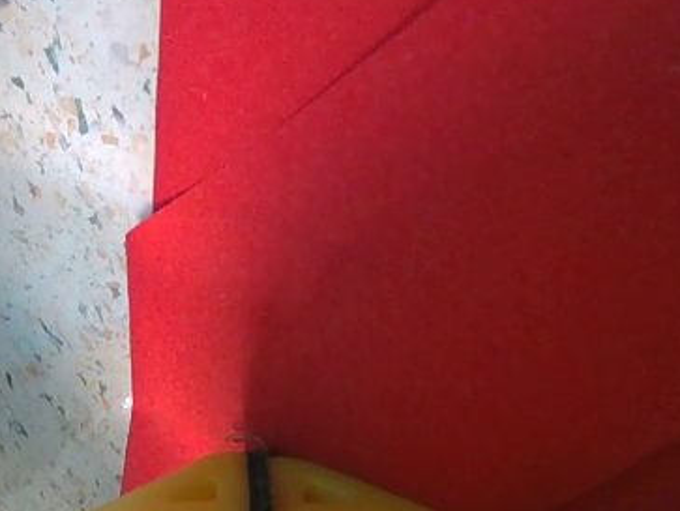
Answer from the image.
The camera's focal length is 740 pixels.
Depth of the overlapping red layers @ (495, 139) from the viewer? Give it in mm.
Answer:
59 millimeters.
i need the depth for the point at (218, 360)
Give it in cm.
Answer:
9.1 centimeters.
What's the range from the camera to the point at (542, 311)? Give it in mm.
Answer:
63 millimeters.
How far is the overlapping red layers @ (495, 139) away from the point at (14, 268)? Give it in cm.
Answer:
9.0 centimeters.
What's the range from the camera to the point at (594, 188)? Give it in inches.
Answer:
2.2 inches.
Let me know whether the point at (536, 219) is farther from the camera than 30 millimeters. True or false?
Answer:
True.
